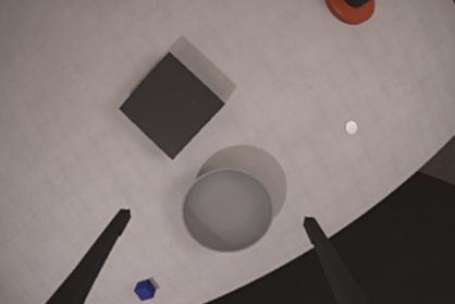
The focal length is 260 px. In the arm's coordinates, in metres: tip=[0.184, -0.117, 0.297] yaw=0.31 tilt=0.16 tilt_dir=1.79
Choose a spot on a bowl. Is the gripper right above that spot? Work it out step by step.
Bowl: pixel (228, 210)
Where the gripper would land: (217, 150)
Error right in the picture ~ 0.020 m
Error up in the picture ~ -0.094 m
Picture right, in the arm's axes = (cos(yaw), sin(yaw)) = (cos(0.31), sin(0.31)) = (0.952, 0.305)
Picture up, in the arm's axes = (-sin(yaw), cos(yaw)) = (-0.305, 0.952)
Move = error right * picture right + error up * picture up = 0.020 * (0.952, 0.305) + (-0.094) * (-0.305, 0.952) = (0.048, -0.083) m
Target = tip + move = (0.184, -0.117) + (0.048, -0.083) = (0.232, -0.200) m
Distance to move = sqrt(0.048**2 + (-0.083)**2) = 0.096 m
Lined up (within 0.02 m)? 0.096 >= 0.02, so no
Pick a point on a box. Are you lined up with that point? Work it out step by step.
Box: pixel (171, 106)
Where the gripper would land: (217, 150)
Error right in the picture ~ -0.066 m
Error up in the picture ~ 0.064 m
Picture right, in the arm's axes = (cos(yaw), sin(yaw)) = (cos(0.31), sin(0.31)) = (0.952, 0.305)
Picture up, in the arm's axes = (-sin(yaw), cos(yaw)) = (-0.305, 0.952)
Move = error right * picture right + error up * picture up = -0.066 * (0.952, 0.305) + 0.064 * (-0.305, 0.952) = (-0.082, 0.041) m
Target = tip + move = (0.184, -0.117) + (-0.082, 0.041) = (0.102, -0.076) m
Distance to move = sqrt((-0.082)**2 + 0.041**2) = 0.092 m
Lined up (within 0.02 m)? 0.092 >= 0.02, so no
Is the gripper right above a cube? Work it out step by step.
Cube: pixel (145, 290)
Where the gripper would land: (217, 150)
Error right in the picture ~ -0.116 m
Error up in the picture ~ -0.252 m
Picture right, in the arm's axes = (cos(yaw), sin(yaw)) = (cos(0.31), sin(0.31)) = (0.952, 0.305)
Picture up, in the arm's axes = (-sin(yaw), cos(yaw)) = (-0.305, 0.952)
Move = error right * picture right + error up * picture up = -0.116 * (0.952, 0.305) + (-0.252) * (-0.305, 0.952) = (-0.034, -0.275) m
Target = tip + move = (0.184, -0.117) + (-0.034, -0.275) = (0.150, -0.392) m
Distance to move = sqrt((-0.034)**2 + (-0.275)**2) = 0.277 m
Lined up (within 0.02 m)? 0.277 >= 0.02, so no
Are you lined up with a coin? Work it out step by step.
Coin: pixel (351, 128)
Where the gripper would land: (217, 150)
Error right in the picture ~ 0.213 m
Error up in the picture ~ 0.045 m
Picture right, in the arm's axes = (cos(yaw), sin(yaw)) = (cos(0.31), sin(0.31)) = (0.952, 0.305)
Picture up, in the arm's axes = (-sin(yaw), cos(yaw)) = (-0.305, 0.952)
Move = error right * picture right + error up * picture up = 0.213 * (0.952, 0.305) + 0.045 * (-0.305, 0.952) = (0.189, 0.108) m
Target = tip + move = (0.184, -0.117) + (0.189, 0.108) = (0.373, -0.009) m
Distance to move = sqrt(0.189**2 + 0.108**2) = 0.218 m
Lined up (within 0.02 m)? 0.218 >= 0.02, so no
